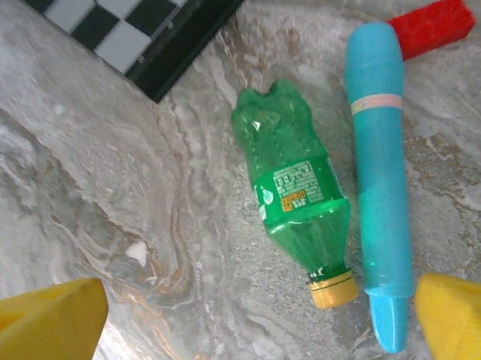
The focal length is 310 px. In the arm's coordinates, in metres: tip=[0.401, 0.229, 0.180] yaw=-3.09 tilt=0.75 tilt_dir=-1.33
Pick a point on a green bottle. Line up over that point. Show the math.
Green bottle: at (303, 204)
Spot straight below the gripper: (296, 276)
Gap right in the picture ~ 0.011 m
Gap up in the picture ~ 0.044 m
Picture right, in the arm's axes = (cos(yaw), sin(yaw)) = (cos(-3.09), sin(-3.09)) = (-0.999, -0.052)
Picture up, in the arm's axes = (-sin(yaw), cos(yaw)) = (0.052, -0.999)
Move = gap right * picture right + gap up * picture up = 0.011 * (-0.999, -0.052) + 0.044 * (0.052, -0.999) = (-0.009, -0.045) m
New position = tip + move = (0.401, 0.229) + (-0.009, -0.045) = (0.392, 0.184) m
Distance to move = sqrt((-0.009)**2 + (-0.045)**2) = 0.046 m
Lined up before the move (within 0.02 m)? 0.046 >= 0.02, so no
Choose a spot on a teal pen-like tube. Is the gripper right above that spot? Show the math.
Teal pen-like tube: at (373, 67)
Spot straight below the gripper: (296, 276)
Gap right in the picture ~ 0.067 m
Gap up in the picture ~ 0.146 m
Picture right, in the arm's axes = (cos(yaw), sin(yaw)) = (cos(-3.09), sin(-3.09)) = (-0.999, -0.052)
Picture up, in the arm's axes = (-sin(yaw), cos(yaw)) = (0.052, -0.999)
Move = gap right * picture right + gap up * picture up = 0.067 * (-0.999, -0.052) + 0.146 * (0.052, -0.999) = (-0.059, -0.149) m
New position = tip + move = (0.401, 0.229) + (-0.059, -0.149) = (0.342, 0.080) m
Distance to move = sqrt((-0.059)**2 + (-0.149)**2) = 0.160 m
Lined up (within 0.02 m)? 0.160 >= 0.02, so no
